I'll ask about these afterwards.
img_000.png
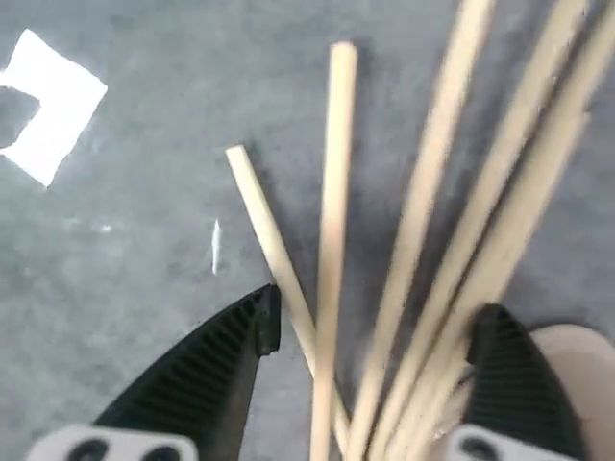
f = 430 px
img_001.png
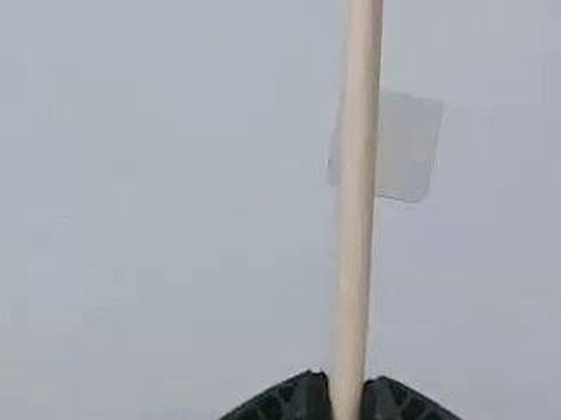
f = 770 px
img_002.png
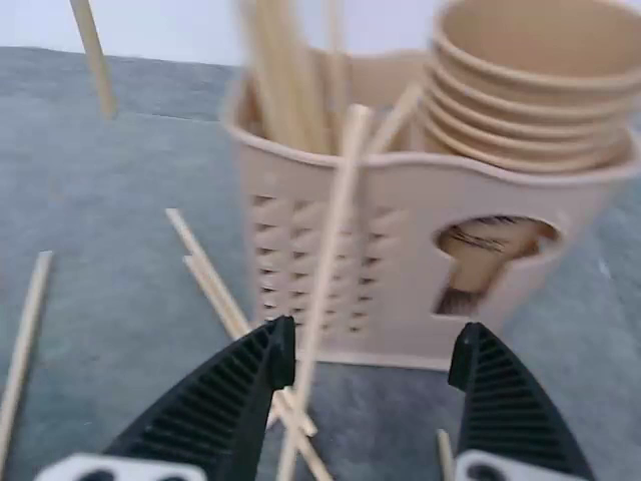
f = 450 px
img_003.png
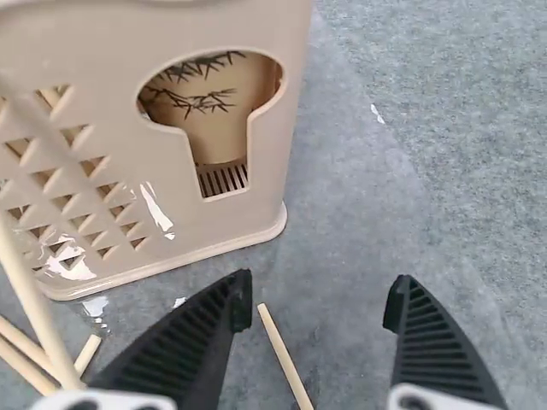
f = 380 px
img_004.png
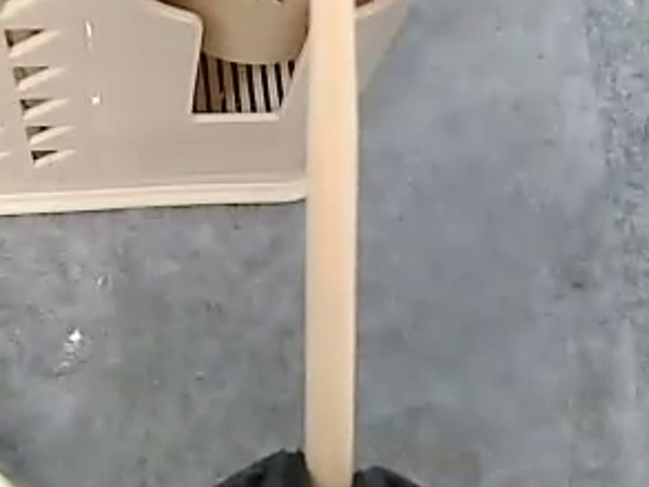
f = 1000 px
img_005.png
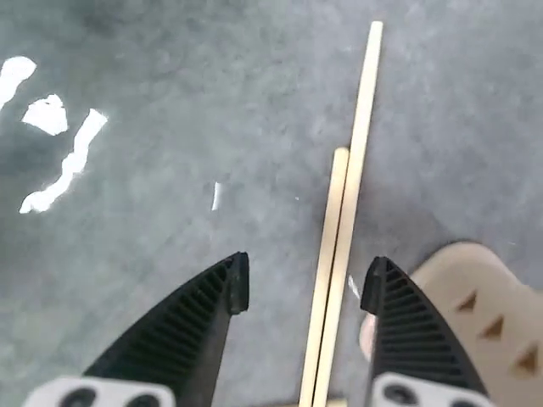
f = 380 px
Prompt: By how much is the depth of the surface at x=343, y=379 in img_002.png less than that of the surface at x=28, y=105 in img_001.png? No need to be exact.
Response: 19 cm.

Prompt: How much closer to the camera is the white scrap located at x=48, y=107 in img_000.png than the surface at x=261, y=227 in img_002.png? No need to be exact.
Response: 8 cm.

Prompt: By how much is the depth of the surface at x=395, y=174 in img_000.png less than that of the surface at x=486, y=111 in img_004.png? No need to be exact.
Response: 22 cm.

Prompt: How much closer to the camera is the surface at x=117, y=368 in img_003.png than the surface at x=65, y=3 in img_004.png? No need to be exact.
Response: 11 cm.

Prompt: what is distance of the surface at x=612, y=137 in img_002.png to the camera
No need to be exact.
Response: ~16 cm.

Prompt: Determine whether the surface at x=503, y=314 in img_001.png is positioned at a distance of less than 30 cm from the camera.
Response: No.

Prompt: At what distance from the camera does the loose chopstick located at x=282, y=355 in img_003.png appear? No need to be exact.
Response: ~20 cm.

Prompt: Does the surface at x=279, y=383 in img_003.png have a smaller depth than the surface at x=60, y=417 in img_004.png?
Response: Yes.

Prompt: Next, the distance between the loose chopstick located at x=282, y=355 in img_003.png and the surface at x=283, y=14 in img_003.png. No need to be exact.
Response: ~16 cm.

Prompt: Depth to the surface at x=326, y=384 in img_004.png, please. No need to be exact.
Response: ~14 cm.

